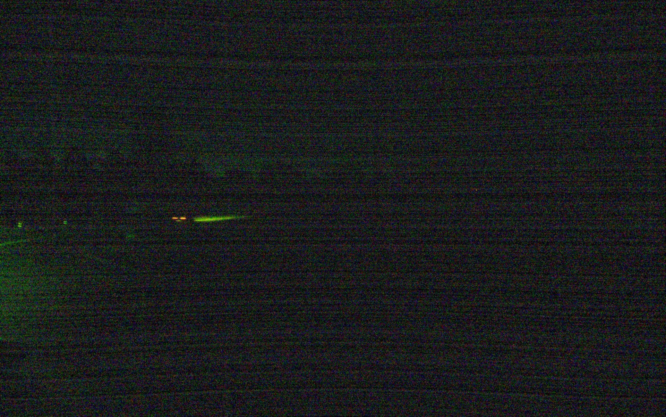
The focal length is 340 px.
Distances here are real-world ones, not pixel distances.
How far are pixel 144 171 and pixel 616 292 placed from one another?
250 ft

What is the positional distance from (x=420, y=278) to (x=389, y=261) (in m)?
3.40

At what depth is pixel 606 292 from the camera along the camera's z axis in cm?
639

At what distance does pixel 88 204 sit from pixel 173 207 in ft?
56.2

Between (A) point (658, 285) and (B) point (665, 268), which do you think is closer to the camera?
(A) point (658, 285)

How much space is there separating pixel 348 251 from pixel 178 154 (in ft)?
214

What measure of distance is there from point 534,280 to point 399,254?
625 cm

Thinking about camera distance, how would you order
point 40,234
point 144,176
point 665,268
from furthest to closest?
point 144,176 > point 40,234 > point 665,268

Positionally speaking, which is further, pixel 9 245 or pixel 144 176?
pixel 144 176

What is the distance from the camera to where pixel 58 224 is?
3279cm

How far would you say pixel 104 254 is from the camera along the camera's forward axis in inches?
588

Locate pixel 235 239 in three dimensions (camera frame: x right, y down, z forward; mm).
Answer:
(-5699, 1388, 19745)

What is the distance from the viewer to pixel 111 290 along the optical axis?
7.21 metres

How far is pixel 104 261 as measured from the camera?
492 inches

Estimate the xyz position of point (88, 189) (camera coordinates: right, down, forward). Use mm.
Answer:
(-37455, -3639, 52048)

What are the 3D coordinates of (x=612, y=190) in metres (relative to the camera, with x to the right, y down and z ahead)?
(43.88, -3.64, 53.64)

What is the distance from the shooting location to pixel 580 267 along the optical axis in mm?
10431

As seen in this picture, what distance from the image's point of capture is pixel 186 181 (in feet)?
226

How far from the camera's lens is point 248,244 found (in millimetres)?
18103

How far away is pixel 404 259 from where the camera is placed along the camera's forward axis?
1216cm

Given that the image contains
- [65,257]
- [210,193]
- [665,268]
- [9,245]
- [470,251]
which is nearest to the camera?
[665,268]

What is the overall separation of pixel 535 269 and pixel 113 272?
12.1 m
